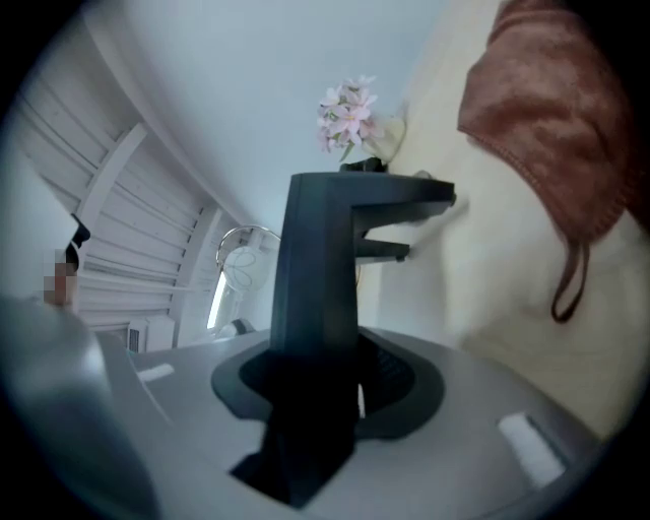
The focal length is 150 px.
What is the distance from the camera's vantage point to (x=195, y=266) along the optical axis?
1874mm

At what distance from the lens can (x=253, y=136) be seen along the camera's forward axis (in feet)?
3.037

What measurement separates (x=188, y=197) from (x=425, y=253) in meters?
2.726

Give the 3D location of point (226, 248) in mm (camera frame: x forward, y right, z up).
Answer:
(3022, -2168, 168)

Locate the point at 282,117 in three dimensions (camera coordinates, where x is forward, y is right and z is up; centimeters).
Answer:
(75.9, -27.4, 88.2)

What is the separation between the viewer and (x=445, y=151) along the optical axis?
12.0cm

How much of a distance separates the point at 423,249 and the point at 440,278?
0.137 feet

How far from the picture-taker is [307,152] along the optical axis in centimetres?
103.0

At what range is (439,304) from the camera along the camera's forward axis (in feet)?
0.325

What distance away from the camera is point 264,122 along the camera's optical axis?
2.635ft

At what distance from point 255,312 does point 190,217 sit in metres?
2.515

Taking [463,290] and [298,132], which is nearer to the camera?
[463,290]

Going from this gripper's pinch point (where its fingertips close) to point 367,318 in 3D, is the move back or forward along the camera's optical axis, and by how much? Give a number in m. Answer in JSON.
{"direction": "forward", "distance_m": 0.124}

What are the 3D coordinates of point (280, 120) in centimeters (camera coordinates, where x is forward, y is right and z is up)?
(78.2, -29.3, 88.0)

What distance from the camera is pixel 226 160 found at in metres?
1.205

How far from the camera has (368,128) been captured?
0.755 ft

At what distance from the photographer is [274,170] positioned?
1.277 metres

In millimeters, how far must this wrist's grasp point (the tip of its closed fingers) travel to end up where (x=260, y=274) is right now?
323

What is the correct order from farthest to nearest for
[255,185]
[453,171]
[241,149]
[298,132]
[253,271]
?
1. [255,185]
2. [241,149]
3. [298,132]
4. [253,271]
5. [453,171]

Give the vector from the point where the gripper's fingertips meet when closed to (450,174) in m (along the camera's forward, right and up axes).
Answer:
(0.007, 0.126, 0.132)

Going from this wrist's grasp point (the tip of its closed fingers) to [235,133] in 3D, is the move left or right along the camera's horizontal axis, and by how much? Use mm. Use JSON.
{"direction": "left", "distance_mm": 697}

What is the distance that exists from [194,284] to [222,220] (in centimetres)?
134.0

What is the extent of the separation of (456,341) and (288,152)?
1.359m

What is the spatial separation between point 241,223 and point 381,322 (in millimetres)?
3136

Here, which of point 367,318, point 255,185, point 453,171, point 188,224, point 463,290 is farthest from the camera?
point 188,224

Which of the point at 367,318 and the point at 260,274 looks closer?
the point at 367,318

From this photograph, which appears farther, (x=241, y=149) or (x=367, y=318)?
(x=241, y=149)
